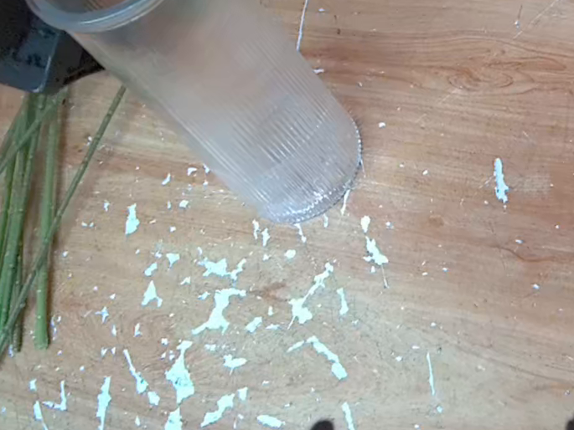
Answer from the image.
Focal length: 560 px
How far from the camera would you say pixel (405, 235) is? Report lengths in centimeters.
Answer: 35.7 centimeters
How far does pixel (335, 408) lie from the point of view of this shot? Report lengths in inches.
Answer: 13.6 inches
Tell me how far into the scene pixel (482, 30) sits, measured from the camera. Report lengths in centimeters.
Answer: 37.6 centimeters
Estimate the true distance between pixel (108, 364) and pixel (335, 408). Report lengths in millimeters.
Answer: 150 millimeters
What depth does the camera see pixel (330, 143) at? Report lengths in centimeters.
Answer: 34.6 centimeters
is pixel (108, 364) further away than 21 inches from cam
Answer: No
